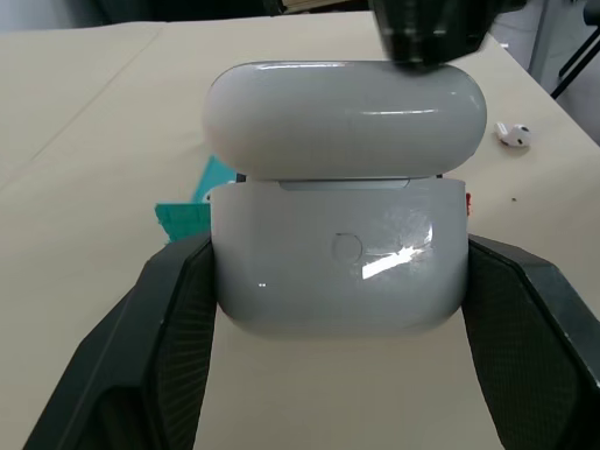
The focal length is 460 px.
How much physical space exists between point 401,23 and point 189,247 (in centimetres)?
5.6

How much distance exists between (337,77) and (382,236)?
30 mm

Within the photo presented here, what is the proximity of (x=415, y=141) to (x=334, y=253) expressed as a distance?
2.5cm

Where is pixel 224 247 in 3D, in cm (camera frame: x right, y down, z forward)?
(-1.5, 0.4, 8.9)

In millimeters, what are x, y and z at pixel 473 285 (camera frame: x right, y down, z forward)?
(34, 12, 91)

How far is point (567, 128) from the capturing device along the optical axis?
0.344 meters

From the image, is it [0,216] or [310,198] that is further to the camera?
[0,216]

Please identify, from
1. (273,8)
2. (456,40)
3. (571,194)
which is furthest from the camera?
(571,194)

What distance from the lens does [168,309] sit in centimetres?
6.8

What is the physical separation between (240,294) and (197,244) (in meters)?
0.014

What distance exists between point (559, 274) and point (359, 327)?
0.113 feet

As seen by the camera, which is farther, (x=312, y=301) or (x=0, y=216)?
(x=0, y=216)

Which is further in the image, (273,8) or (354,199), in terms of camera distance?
(273,8)

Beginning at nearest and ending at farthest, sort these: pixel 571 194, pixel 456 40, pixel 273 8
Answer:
pixel 456 40
pixel 273 8
pixel 571 194

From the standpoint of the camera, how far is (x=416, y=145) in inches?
3.19

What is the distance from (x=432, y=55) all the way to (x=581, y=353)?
2.07 inches

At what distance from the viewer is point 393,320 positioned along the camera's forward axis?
8.4 centimetres

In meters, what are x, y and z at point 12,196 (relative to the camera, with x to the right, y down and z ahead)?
(-0.196, -0.019, 0.312)

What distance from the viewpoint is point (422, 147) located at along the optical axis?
0.081m

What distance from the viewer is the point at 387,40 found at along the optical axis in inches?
3.22

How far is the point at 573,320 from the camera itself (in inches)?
2.49

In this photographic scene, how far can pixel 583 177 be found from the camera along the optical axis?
291 millimetres

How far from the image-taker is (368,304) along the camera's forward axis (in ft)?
0.273
